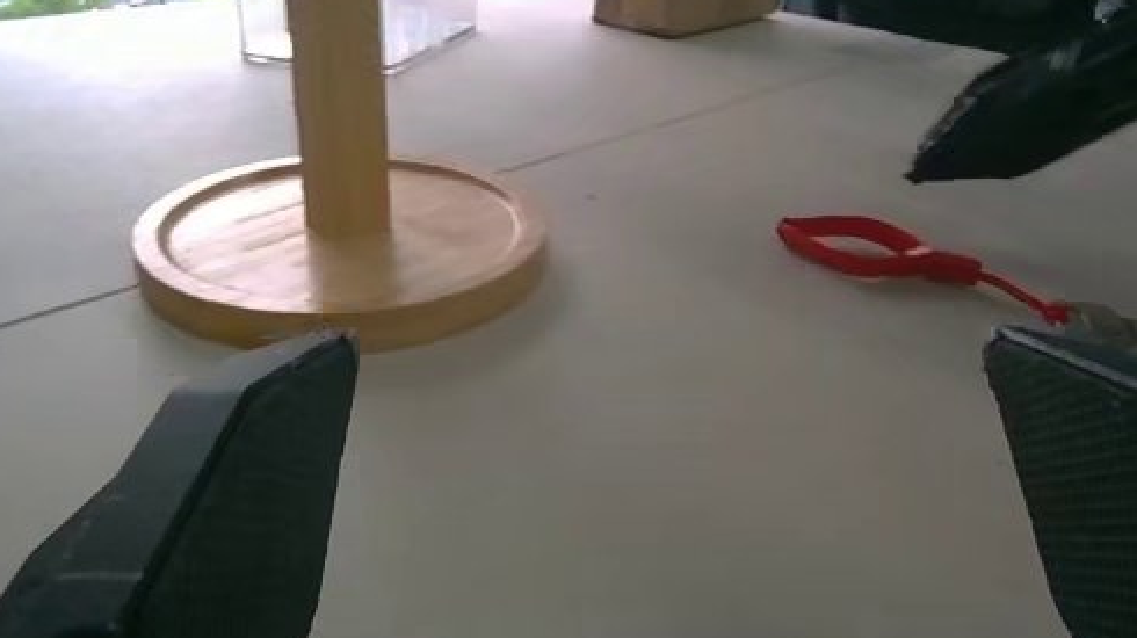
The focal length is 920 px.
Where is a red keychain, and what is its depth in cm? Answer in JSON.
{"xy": [915, 261], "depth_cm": 29.9}
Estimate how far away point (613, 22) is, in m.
0.647
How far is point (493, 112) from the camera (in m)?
0.444
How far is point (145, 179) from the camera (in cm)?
33.9
